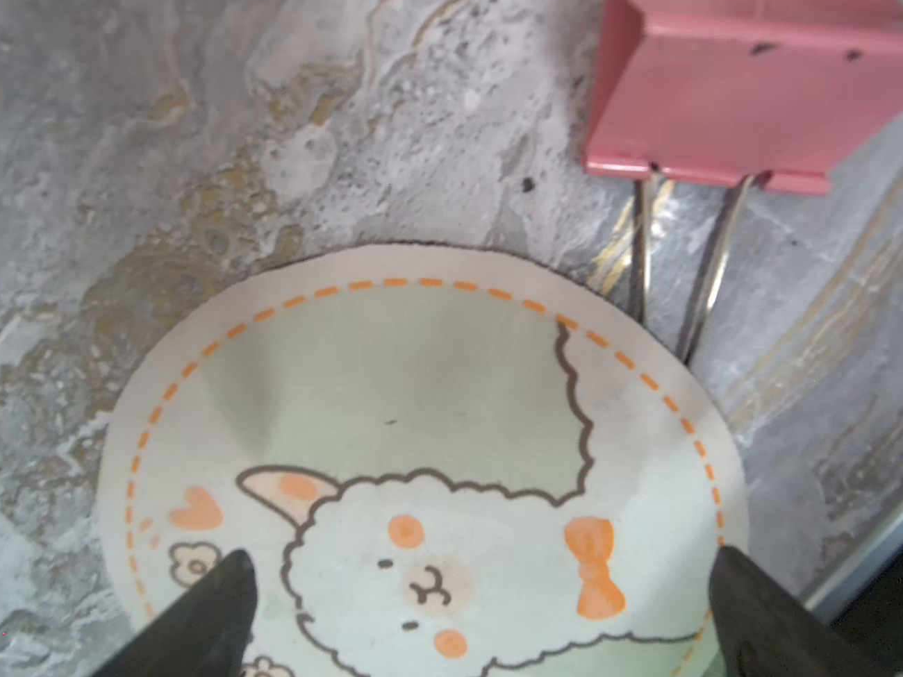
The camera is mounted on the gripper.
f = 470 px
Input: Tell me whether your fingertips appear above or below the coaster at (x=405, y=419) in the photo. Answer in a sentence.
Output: In the photo, the fingertips are below the coaster at (x=405, y=419).
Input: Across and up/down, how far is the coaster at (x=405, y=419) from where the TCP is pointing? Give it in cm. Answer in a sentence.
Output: Lining the jaws up with the coaster requires a translation of 2.2cm to the left and 1.3cm up.
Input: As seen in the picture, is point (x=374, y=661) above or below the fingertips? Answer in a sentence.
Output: In the picture, point (x=374, y=661) is below the fingertips.
